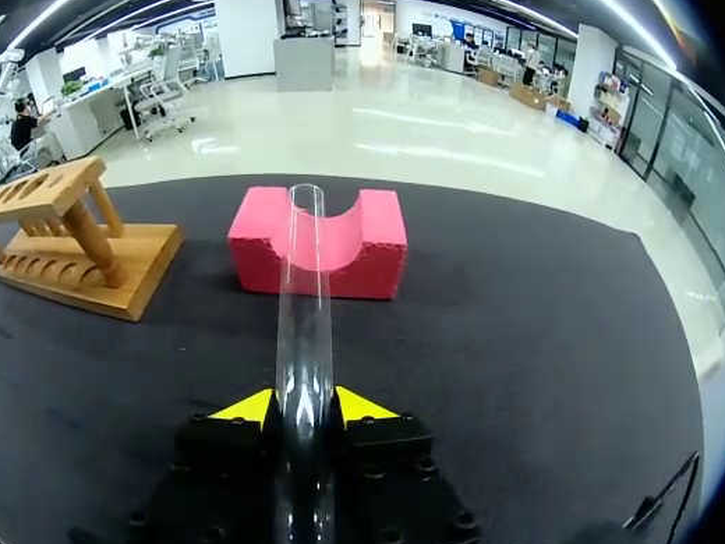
Prompt: Is it point (197, 102) or the pink block at (319, 246) that's farther from the camera?
Response: Point (197, 102).

Prompt: Camera distance of point (251, 91)?
Response: ~3.18 m.

Prompt: What is the direct line distance between point (197, 102) and the pink block at (319, 246)?
Response: ~4.13 m.

Prompt: Please estimate how far point (304, 113) lies from point (317, 120).
Response: ~0.25 m.

Prompt: What depth does the camera see point (317, 120) at?
Response: ~2.41 m.

